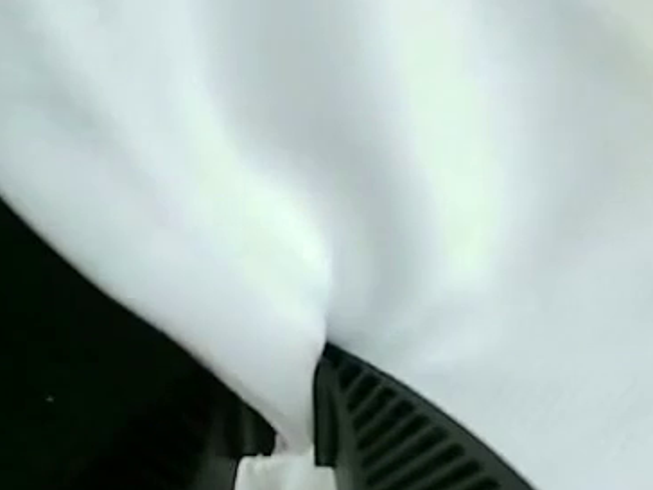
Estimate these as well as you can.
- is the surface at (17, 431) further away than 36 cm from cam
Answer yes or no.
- no
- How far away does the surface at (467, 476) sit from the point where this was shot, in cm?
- 9.6 cm or so.
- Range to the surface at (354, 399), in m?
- Maybe 0.111 m.
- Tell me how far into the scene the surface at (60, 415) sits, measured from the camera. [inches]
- It's roughly 5.6 in from the lens.
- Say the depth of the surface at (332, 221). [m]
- Roughly 0.123 m.
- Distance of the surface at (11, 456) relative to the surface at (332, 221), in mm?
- Around 76 mm, point to point.
